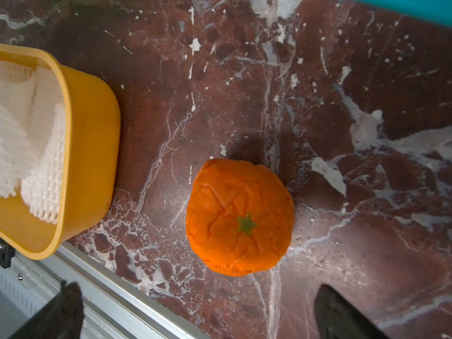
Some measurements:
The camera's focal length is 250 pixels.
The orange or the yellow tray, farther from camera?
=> the yellow tray
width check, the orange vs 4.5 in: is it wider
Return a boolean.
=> false
